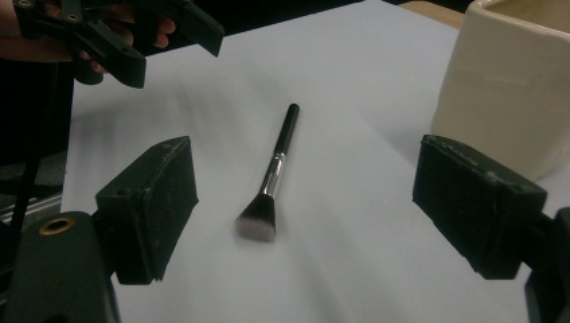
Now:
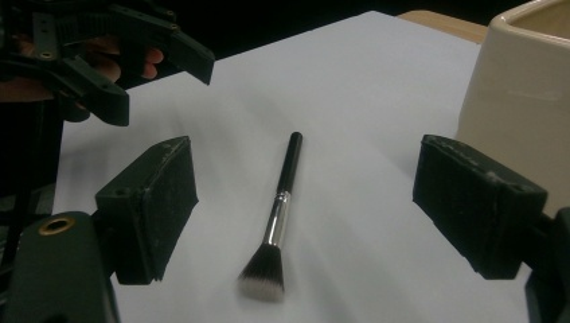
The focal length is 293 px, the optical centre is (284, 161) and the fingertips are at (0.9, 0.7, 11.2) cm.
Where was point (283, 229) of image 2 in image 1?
[277, 184]
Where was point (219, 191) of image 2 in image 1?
[221, 156]
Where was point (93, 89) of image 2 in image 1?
[114, 52]
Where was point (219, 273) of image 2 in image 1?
[219, 219]
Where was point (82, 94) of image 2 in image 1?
[104, 56]
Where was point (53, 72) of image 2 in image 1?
[77, 33]
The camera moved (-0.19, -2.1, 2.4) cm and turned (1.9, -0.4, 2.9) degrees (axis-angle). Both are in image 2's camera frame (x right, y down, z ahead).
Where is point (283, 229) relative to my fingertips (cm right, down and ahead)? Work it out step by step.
Match in image 1: (277, 184)
Lens distortion: small
With the camera's turn undone = (277, 184) rotated by (-1.9, 0.4, -2.9) degrees = (280, 194)
Parallax in y = 194 - 229 = -35 px
Pixels from centre = 194 - 161 = 33 px
Depth = (focal length · move down - pixels from centre · move ahead) / parallax = (293 · (-2.1) - 33 · 2.4) / (-35) = (-615.3 - 79.2) / (-35) = -694.5 / (-35) = 19.8 cm
Right of the camera = (x - centre x) · depth / focal length = (283 - 284) · 19.8 / 293 = -0.1 cm
Down from the camera = (y - centre y) · depth / focal length = (229 - 161) · 19.8 / 293 = 4.6 cm
From the fingertips = (right, down, depth) - fingertips = (-0.1, 4.6, 19.8) - (0.9, 0.7, 11.2) = (-1.0, 3.9, 8.6) cm
Between the fingers? no
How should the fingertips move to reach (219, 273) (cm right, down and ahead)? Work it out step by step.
Match in image 1: (219, 219)
Lens distortion: small
With the camera's turn undone = (219, 219) rotated by (-1.9, 0.4, -2.9) degrees = (224, 232)
Parallax in y = 232 - 273 = -41 px
Pixels from centre = 232 - 161 = 71 px
Depth = (focal length · move down - pixels from centre · move ahead) / parallax = (293 · (-2.1) - 71 · 2.4) / (-41) = (-615.3 - 170.4) / (-41) = -785.7 / (-41) = 19.2 cm
Right of the camera = (x - centre x) · depth / focal length = (219 - 284) · 19.2 / 293 = -4.3 cm
Down from the camera = (y - centre y) · depth / focal length = (273 - 161) · 19.2 / 293 = 7.3 cm
From the fingertips = (right, down, depth) - fingertips = (-4.3, 7.3, 19.2) - (0.9, 0.7, 11.2) = (-5.2, 6.6, 8.0) cm
Between the fingers? no
